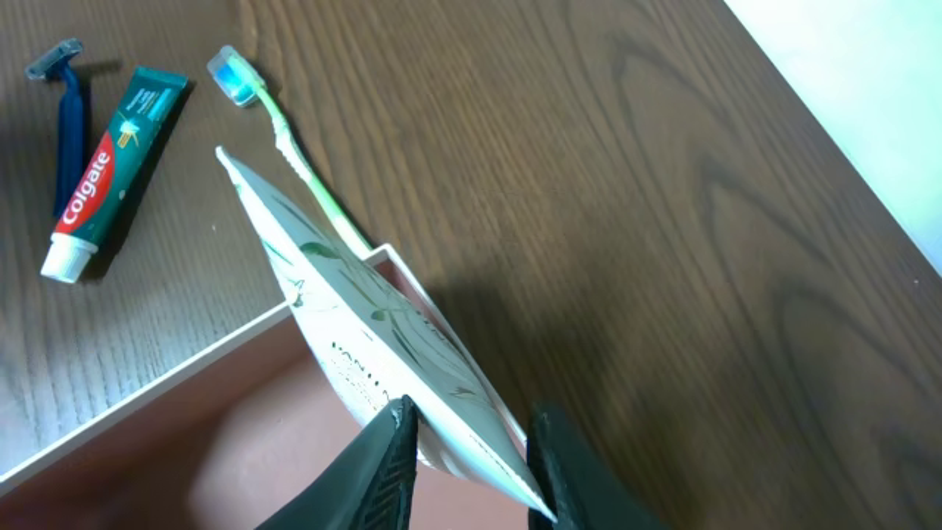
After mirroring the image top-to-bottom, is the red-green toothpaste tube on the left or right side?
Left.
Stitching this image onto the left end of a panorama, would the red-green toothpaste tube sit nearer the stitch line than the far edge?
No.
